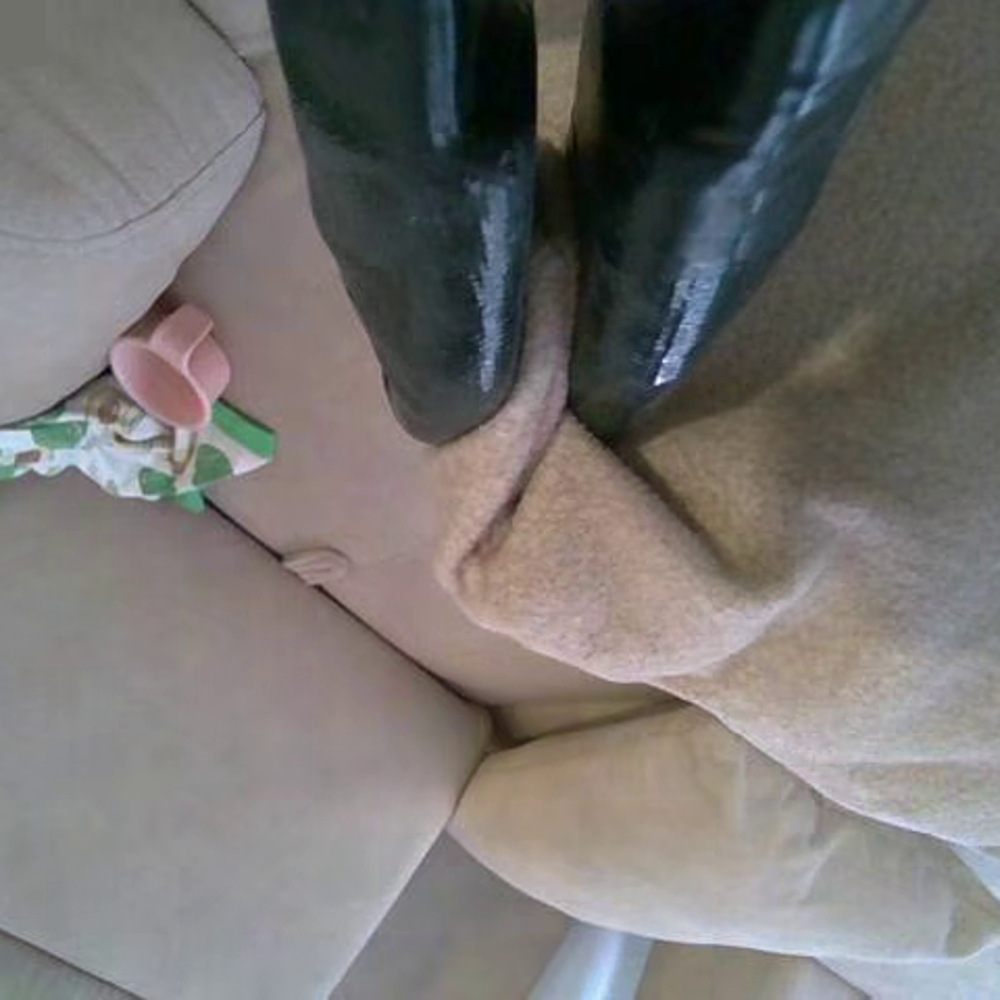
Swinging the camera left or right: which one points it more away from the pink cup? Answer: right
If I pad the canvas so the pink cup ends up centred, which side needs the extra padding, right or left? Answer: left
